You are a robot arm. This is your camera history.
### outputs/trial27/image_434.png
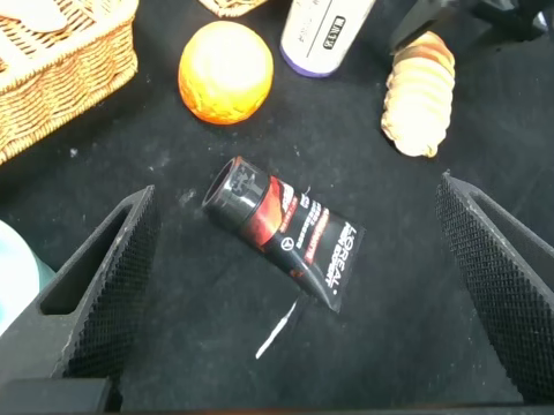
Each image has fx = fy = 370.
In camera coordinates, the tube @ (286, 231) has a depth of 26 cm.
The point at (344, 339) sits 28 cm from the camera.
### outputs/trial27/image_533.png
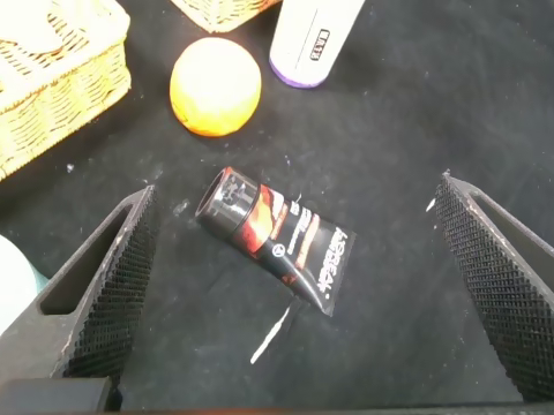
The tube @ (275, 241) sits 27 cm from the camera.
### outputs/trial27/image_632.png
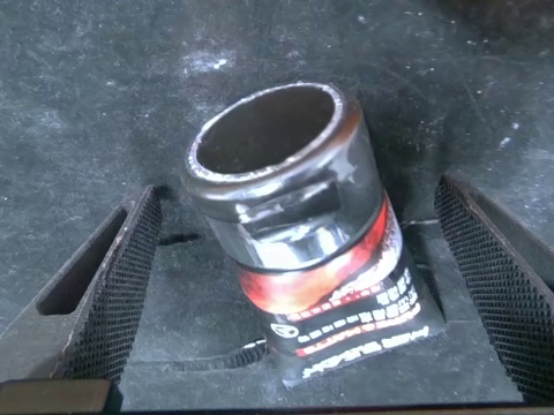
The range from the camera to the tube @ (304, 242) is 9 cm.
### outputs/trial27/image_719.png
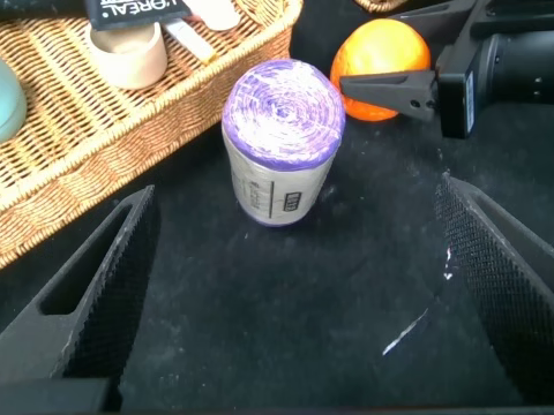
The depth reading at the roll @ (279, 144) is 18 cm.
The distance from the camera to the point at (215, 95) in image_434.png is 27 cm.
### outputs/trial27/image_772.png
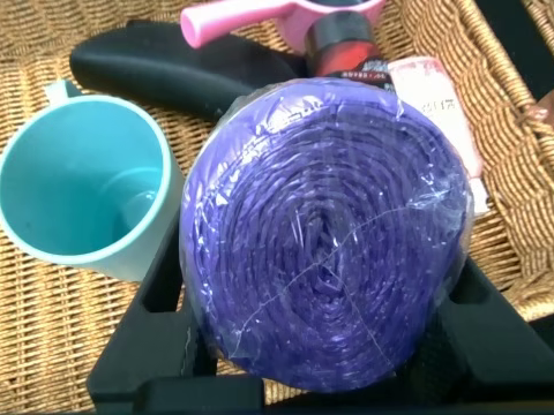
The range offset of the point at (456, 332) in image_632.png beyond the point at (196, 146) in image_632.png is 8 cm.
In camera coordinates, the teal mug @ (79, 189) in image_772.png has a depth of 21 cm.
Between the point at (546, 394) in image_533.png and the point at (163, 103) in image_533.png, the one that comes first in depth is the point at (546, 394) in image_533.png.
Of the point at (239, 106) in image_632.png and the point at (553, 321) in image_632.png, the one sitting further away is the point at (239, 106) in image_632.png.
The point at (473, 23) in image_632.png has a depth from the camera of 11 cm.
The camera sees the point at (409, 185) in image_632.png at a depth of 14 cm.
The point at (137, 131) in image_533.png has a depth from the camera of 31 cm.
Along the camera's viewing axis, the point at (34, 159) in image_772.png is 18 cm out.
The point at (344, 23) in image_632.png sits 11 cm from the camera.
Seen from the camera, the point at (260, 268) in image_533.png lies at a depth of 29 cm.
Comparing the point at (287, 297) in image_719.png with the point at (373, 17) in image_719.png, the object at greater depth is the point at (373, 17) in image_719.png.
